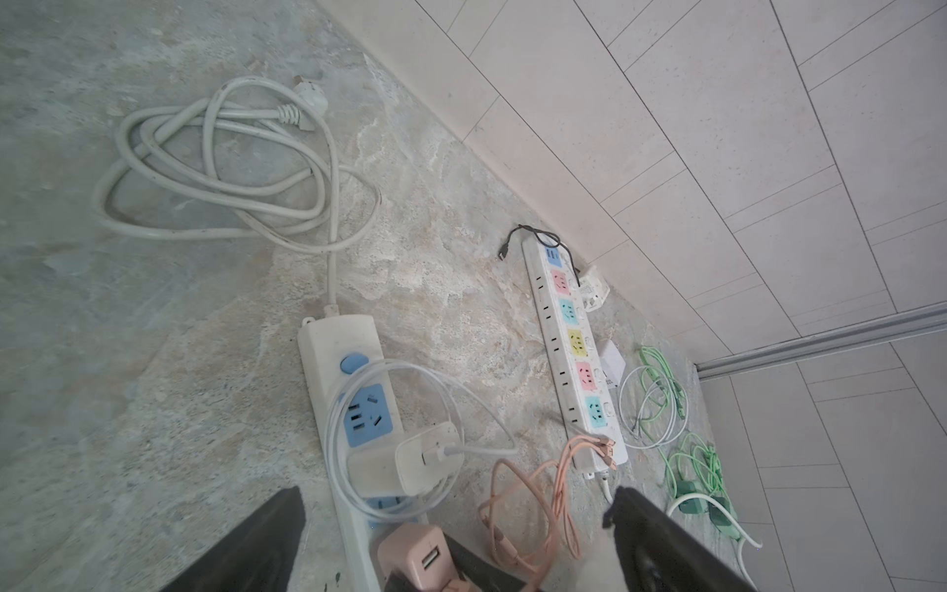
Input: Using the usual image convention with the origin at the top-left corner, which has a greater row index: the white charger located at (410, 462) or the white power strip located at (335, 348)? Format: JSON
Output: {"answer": "the white charger"}
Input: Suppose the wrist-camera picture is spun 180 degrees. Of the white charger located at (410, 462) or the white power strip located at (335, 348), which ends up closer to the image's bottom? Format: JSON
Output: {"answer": "the white power strip"}
